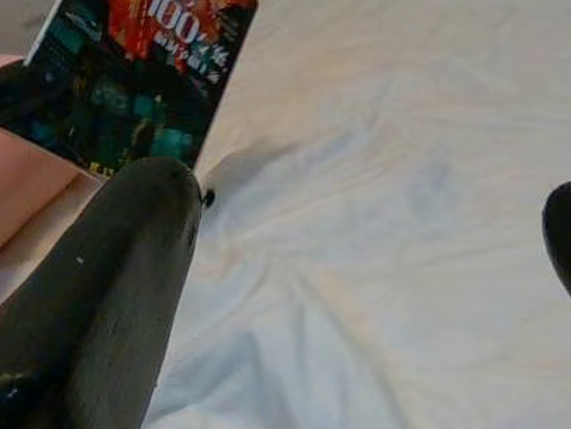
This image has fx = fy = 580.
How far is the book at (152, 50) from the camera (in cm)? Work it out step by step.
True size ≈ 14.2 cm
Opposite edges: (56, 2), (224, 86)
Apparent size = √((224 − 56)² + (86 − 2)²) = 188 px
Distance = focal length × true size / apparent size = 580 × 14.2 / 188 = 43.8 cm
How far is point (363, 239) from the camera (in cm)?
44.7
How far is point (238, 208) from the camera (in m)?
0.505
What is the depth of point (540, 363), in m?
0.328
